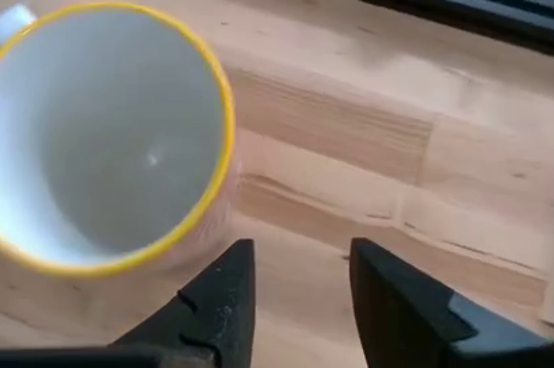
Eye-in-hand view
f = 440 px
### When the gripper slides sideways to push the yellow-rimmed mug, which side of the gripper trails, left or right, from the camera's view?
right

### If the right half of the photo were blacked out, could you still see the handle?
yes

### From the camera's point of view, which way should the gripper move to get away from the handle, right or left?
right

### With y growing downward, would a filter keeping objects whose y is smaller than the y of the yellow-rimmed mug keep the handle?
yes

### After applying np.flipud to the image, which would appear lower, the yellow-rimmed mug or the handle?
the handle

